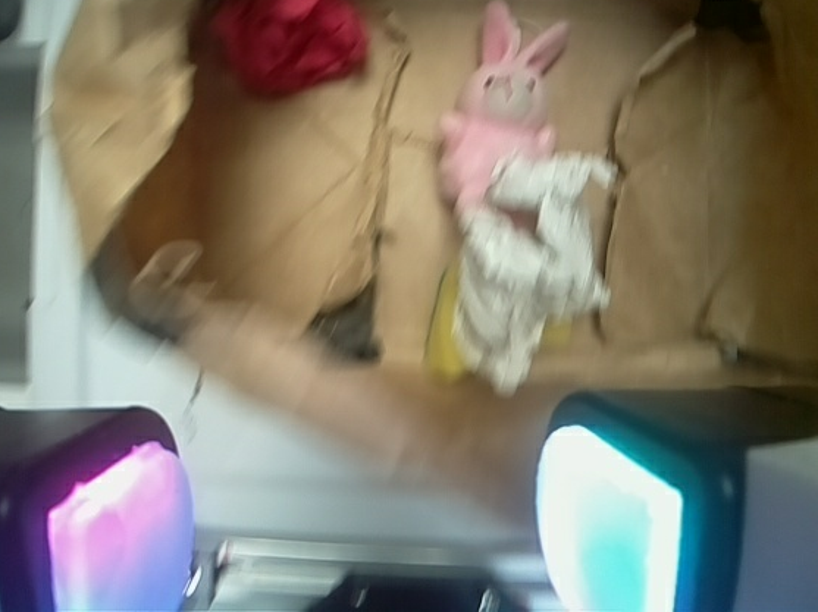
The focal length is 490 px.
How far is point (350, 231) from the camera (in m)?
0.218
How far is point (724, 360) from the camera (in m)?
0.207
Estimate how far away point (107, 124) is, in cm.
12.5
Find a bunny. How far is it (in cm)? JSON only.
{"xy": [497, 124], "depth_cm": 18.9}
